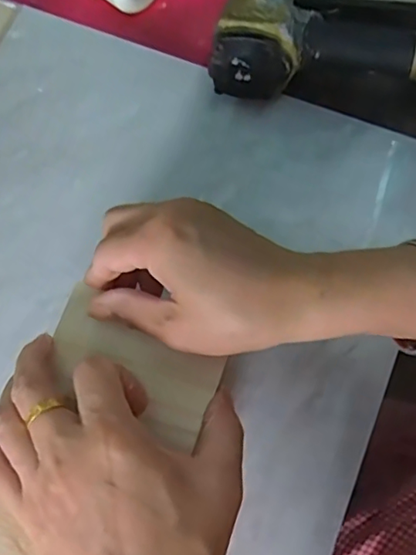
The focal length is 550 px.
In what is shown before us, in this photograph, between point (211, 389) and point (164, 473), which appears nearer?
point (164, 473)

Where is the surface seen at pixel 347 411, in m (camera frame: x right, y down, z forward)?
(0.091, 0.087, 0.371)

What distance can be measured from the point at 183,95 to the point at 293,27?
10.0 cm

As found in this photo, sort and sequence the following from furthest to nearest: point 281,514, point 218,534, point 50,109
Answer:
point 50,109 → point 281,514 → point 218,534

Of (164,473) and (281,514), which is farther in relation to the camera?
(281,514)

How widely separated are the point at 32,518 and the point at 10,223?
21.9 centimetres

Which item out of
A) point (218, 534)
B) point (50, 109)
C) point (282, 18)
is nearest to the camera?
point (218, 534)

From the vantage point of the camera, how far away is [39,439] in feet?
0.875

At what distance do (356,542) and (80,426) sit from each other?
0.217 metres

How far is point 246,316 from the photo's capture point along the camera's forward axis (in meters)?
0.274

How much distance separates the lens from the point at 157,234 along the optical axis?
0.273 meters

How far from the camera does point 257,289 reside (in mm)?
273

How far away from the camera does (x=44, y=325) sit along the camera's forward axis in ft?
1.267

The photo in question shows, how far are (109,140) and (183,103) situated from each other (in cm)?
6.7

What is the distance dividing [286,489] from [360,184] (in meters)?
0.226

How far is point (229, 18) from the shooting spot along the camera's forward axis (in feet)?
1.306

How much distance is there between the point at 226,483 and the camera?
26.8 cm

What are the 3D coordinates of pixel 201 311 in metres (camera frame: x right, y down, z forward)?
(-0.004, 0.017, 0.276)

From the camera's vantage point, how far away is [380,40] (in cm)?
42.2

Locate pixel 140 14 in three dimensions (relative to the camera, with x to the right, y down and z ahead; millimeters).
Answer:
(-63, -248, 503)

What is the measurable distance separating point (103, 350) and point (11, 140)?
0.217 metres

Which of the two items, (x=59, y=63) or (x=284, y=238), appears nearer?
(x=284, y=238)

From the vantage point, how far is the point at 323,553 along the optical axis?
1.139 ft
